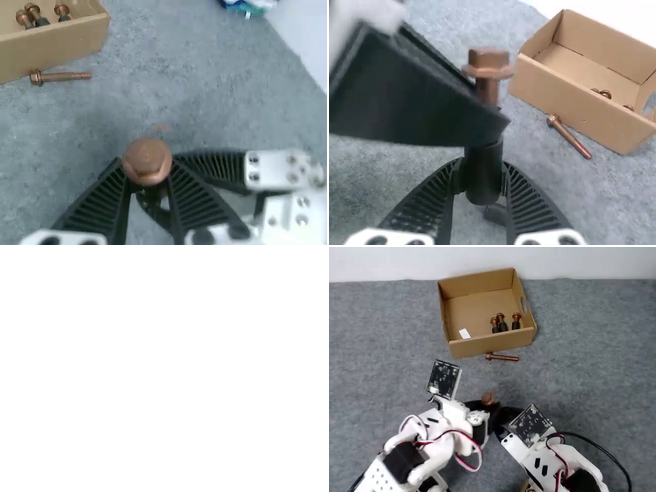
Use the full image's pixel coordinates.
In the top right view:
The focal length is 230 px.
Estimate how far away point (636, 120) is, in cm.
26.6
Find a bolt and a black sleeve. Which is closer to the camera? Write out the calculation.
Bolt: at (569, 136), depth: about 30.7 cm
Black sleeve: at (482, 171), depth: about 11.5 cm
Depths: 11.5 < 30.7
Closer: black sleeve
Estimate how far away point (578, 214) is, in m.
0.255
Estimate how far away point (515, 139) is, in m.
0.299
